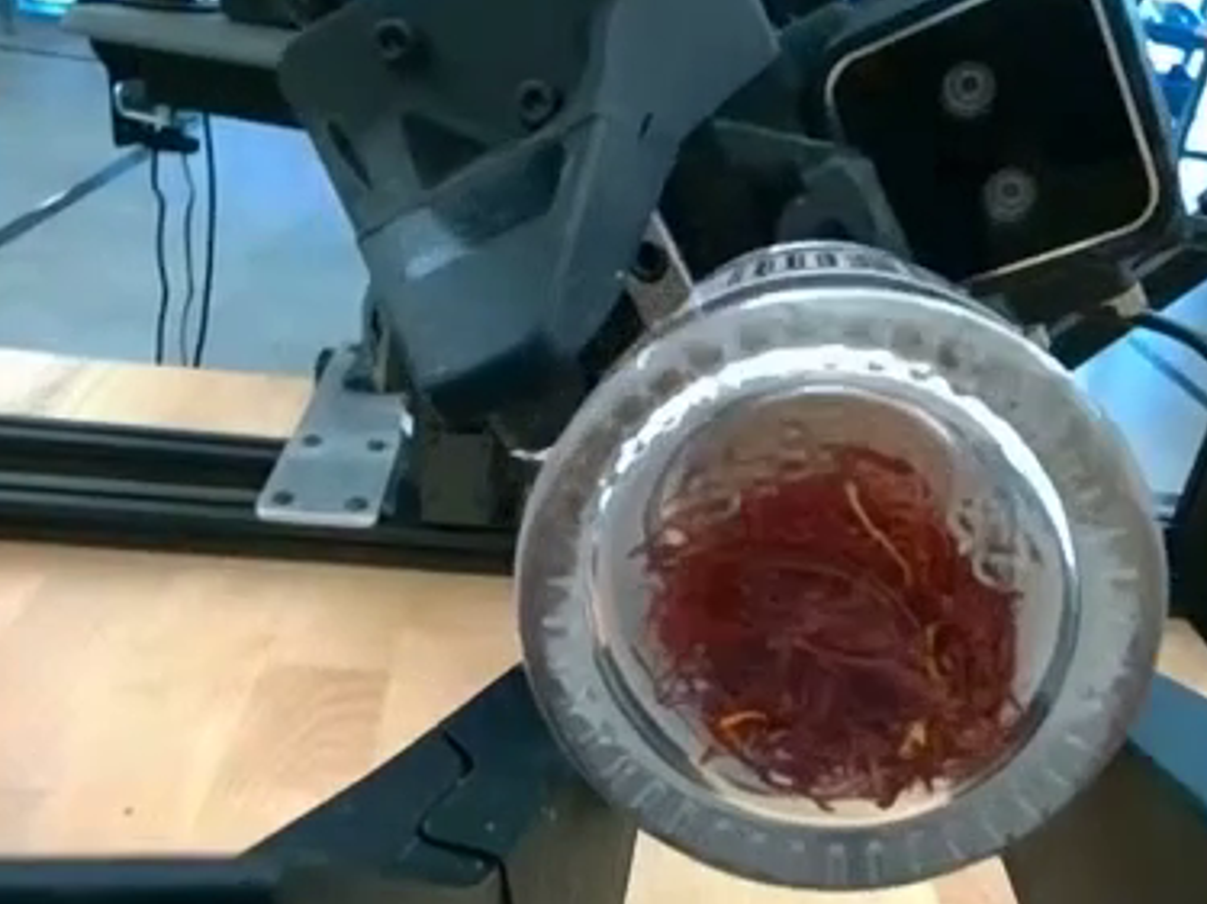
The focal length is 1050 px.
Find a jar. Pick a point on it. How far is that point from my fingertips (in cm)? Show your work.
Where the fingertips would meet: at (793, 626), depth ~ 11.0 cm
Jar: at (828, 368), depth ~ 6.9 cm
Forward = object depth - fingertip depth = 6.9 - 11.0 = -4.1 cm
Right of the fingertips ~ -0.1 cm
Down from the fingertips ~ -2.4 cm
Distance = sqrt(forward**2 + right**2 + down**2) = sqrt((-4.1)**2 + (-0.1)**2 + (-2.4)**2) = 4.8 cm
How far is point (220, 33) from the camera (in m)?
0.76
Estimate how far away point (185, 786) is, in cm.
33.1
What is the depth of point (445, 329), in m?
0.09
